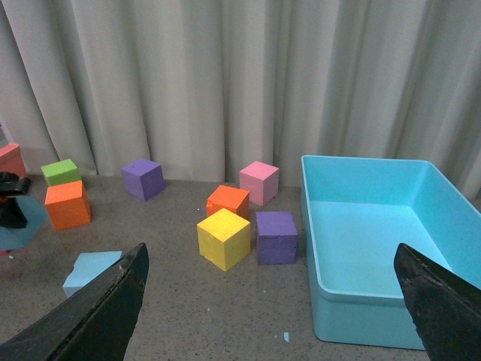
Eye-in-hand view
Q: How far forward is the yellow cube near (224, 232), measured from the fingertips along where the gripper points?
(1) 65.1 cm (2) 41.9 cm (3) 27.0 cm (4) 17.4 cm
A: 3
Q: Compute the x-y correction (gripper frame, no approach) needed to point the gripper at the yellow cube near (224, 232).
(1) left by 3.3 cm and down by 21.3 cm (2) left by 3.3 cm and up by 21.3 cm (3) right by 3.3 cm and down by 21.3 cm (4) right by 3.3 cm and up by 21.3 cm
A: 1
